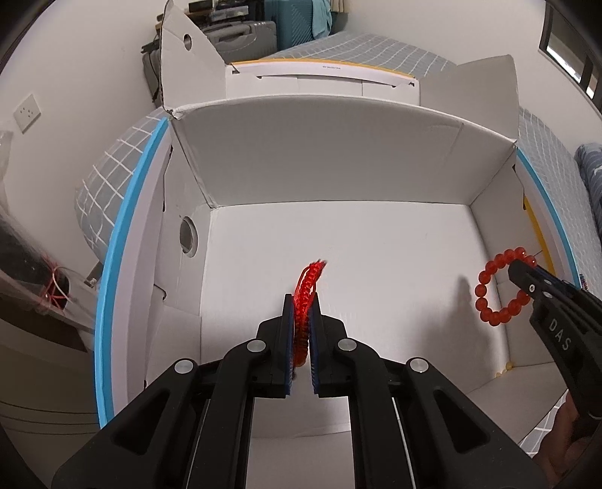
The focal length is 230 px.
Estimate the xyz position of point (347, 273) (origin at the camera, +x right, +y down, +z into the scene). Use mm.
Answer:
(42, 23, 204)

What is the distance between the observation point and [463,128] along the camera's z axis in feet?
0.479

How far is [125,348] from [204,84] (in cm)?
25.9

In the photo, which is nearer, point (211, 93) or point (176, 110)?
point (176, 110)

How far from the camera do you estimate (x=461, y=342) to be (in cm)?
17.1

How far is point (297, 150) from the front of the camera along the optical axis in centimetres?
17.6

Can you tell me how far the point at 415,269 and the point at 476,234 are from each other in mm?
118

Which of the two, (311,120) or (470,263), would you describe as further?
(470,263)

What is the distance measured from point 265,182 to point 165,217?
0.331ft

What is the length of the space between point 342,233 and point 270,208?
3.00 inches

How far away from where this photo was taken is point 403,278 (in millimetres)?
202

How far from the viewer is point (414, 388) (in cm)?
5.3

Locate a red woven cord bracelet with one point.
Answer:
(307, 296)

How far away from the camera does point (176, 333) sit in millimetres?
134

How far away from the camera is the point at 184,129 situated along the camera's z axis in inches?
5.50

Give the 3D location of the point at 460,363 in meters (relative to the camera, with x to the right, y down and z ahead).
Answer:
(0.155, 0.112, 0.161)

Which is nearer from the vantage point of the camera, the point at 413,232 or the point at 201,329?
the point at 201,329

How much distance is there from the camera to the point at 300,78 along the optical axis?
0.302 metres
